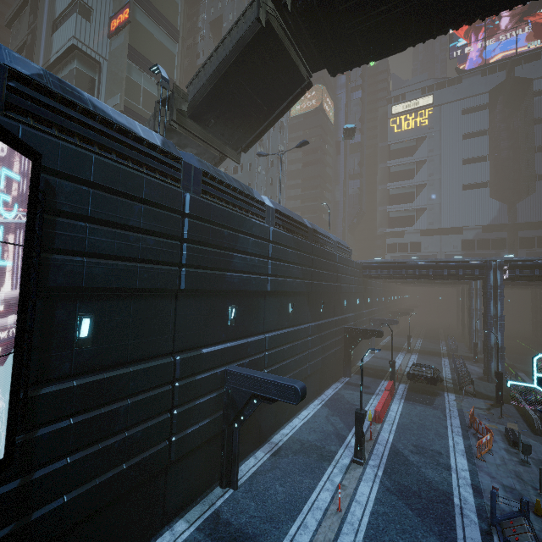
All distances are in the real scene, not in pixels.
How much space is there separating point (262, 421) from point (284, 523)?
5155 mm

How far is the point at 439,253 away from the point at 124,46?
67661 millimetres

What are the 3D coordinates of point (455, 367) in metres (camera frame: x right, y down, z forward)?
(19.97, 10.42, 29.38)

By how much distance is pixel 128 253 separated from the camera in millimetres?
8102

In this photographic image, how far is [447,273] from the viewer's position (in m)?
29.3

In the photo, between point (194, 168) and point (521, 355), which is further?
point (521, 355)

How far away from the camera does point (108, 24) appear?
2662cm

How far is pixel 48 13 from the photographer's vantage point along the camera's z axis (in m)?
27.6

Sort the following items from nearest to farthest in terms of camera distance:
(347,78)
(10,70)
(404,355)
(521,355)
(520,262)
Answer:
(10,70)
(520,262)
(404,355)
(521,355)
(347,78)

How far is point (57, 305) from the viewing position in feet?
22.2

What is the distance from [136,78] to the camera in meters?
26.4

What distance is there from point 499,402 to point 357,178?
197ft

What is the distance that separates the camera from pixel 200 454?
10.9 meters

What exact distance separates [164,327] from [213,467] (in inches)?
270

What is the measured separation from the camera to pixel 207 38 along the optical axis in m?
41.0

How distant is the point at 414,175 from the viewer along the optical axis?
6825 centimetres

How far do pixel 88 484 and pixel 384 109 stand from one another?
92.7m

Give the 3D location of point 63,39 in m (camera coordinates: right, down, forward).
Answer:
(-19.15, -21.42, 25.06)

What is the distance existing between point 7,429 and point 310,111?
74.1 m

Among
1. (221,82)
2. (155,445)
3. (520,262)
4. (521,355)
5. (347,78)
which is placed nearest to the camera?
(155,445)

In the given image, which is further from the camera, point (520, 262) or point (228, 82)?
point (520, 262)

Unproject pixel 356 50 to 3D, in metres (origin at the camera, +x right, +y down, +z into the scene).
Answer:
(4.14, -10.73, 13.18)

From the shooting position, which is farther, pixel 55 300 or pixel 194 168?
pixel 194 168
